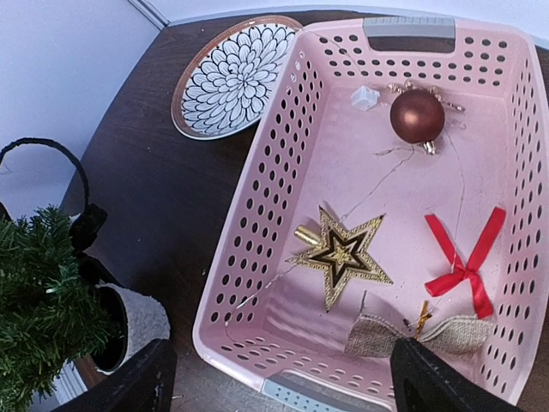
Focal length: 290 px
**Question:** Compare the depth of the gold star at (340, 255) and the burlap bow at (429, 333); which is closer to the camera? Reply in plain English.
**Answer:** The burlap bow is closer.

**Question:** Estimate how far the red bow at (466, 274) lies from the spot at (439, 285) in the physical scene. Reply in plain English.
**Answer:** That's roughly 25 millimetres.

**Question:** What's the as-the-crow-flies distance from the spot at (227, 43) to the pink basket at (266, 197)? Reply in plain English.
**Answer:** About 287 millimetres apart.

**Question:** how far between the gold star at (340, 255) and the brown ball at (418, 115)
Reply in plain English.
**Answer:** Best guess: 134 millimetres.

**Question:** Which of the two, the spot at (118, 373) or the pink basket at (266, 197), is further from the camera? Reply in plain English.
**Answer:** The pink basket at (266, 197) is the more distant one.

**Question:** The spot at (439, 285) is how far from the camera? Reply in plain English.
**Answer:** 190 millimetres or so.

